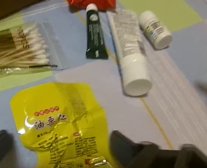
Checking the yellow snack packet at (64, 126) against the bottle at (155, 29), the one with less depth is the yellow snack packet.
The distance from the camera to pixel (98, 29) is 22.1 centimetres.
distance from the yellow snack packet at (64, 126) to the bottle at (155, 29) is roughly 15.9 centimetres
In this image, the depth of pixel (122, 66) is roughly 19.1 centimetres.
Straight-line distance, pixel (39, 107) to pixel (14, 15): 14.6 centimetres.
